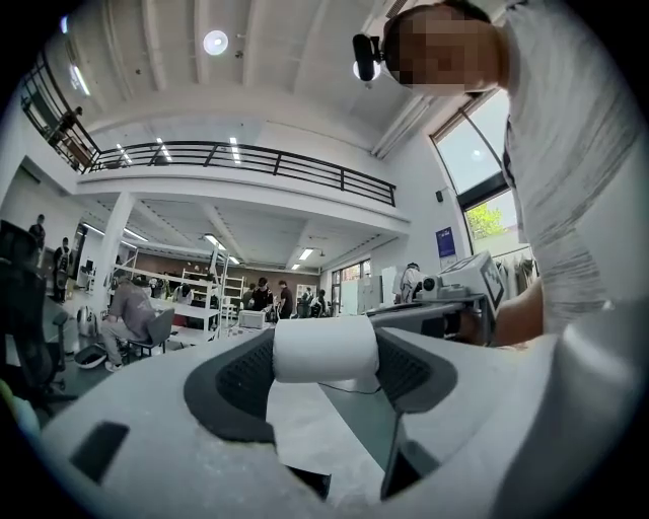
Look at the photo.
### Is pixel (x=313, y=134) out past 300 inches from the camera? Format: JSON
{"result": false}

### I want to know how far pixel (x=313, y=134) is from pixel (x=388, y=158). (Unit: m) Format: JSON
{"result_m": 2.152}

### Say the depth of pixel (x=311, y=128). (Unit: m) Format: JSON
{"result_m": 3.136}

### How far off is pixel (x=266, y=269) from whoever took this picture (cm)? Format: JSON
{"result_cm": 615.8}

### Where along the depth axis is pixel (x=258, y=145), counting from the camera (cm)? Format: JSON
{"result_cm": 265.6}

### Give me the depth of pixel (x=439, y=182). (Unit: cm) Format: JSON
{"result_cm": 232.0}

